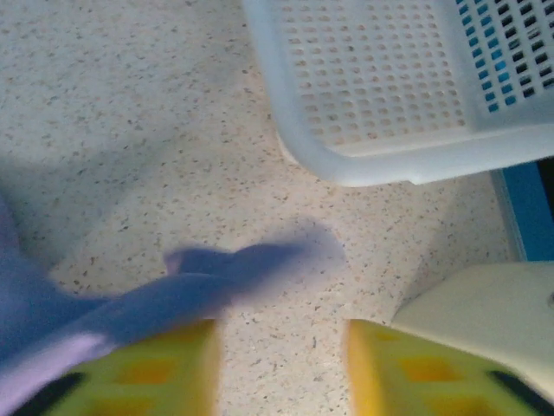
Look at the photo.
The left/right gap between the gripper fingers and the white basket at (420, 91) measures 12.1 centimeters to the right.
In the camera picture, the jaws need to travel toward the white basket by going up.
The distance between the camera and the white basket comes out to 29.2 centimeters.
